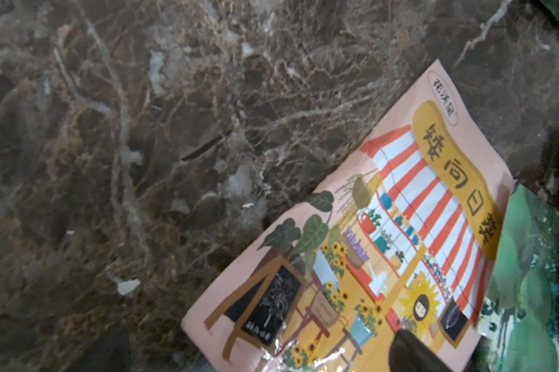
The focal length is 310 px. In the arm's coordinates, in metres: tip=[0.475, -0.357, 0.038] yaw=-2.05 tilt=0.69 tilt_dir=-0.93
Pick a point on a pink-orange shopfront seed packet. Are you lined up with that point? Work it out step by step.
Pink-orange shopfront seed packet: at (373, 261)
Spot straight below the gripper: (241, 332)
Offset right in the image ~ 0.061 m
Offset up in the image ~ 0.020 m
Image right, in the arm's axes = (cos(yaw), sin(yaw)) = (cos(-2.05), sin(-2.05)) = (-0.461, -0.887)
Image up, in the arm's axes = (-sin(yaw), cos(yaw)) = (0.887, -0.461)
Move = offset right * image right + offset up * image up = 0.061 * (-0.461, -0.887) + 0.020 * (0.887, -0.461) = (-0.010, -0.063) m
New position = tip + move = (0.475, -0.357) + (-0.010, -0.063) = (0.465, -0.420) m
Distance to move = sqrt((-0.010)**2 + (-0.063)**2) = 0.064 m
Lined up (within 0.02 m)? 0.064 >= 0.02, so no
